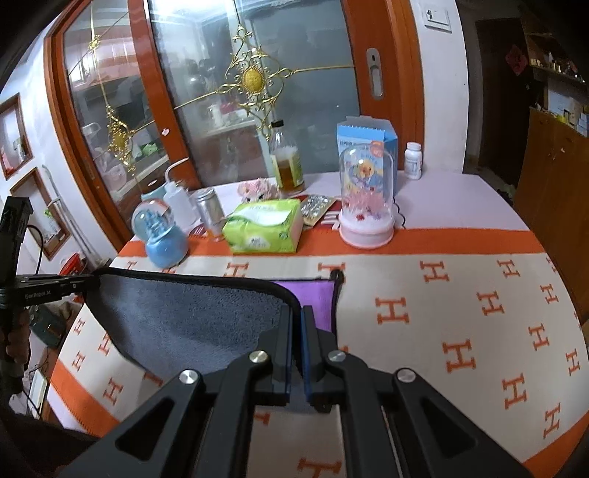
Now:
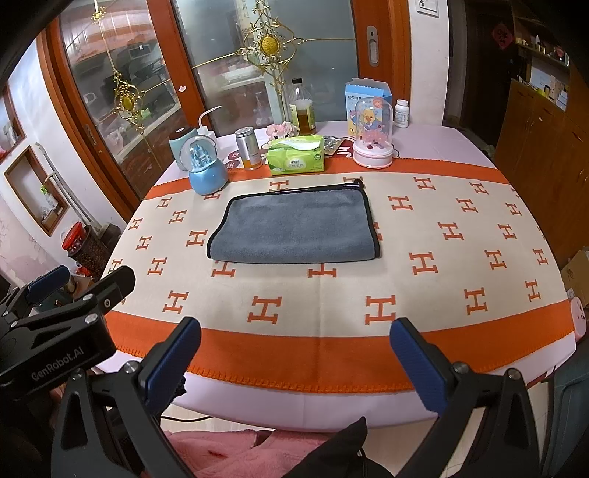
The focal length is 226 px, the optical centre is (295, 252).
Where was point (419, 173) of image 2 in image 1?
[429, 254]
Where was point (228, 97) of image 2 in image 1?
[214, 141]
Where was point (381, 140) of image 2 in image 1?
[376, 207]
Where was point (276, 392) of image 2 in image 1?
out of view
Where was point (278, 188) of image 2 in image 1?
[234, 273]
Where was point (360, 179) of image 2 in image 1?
[340, 268]
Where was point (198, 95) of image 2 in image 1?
[182, 139]
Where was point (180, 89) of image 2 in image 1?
[164, 132]
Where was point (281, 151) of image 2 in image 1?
[240, 225]
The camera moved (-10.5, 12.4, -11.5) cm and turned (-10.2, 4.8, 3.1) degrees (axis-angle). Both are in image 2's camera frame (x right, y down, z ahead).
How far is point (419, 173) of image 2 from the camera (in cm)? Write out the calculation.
In image 1: (429, 254)
Lens distortion: too large to triangulate
Estimated depth ≈ 47.5 cm
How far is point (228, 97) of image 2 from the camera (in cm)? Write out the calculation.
In image 1: (214, 141)
Lens distortion: too large to triangulate
Estimated depth ≈ 69.5 cm
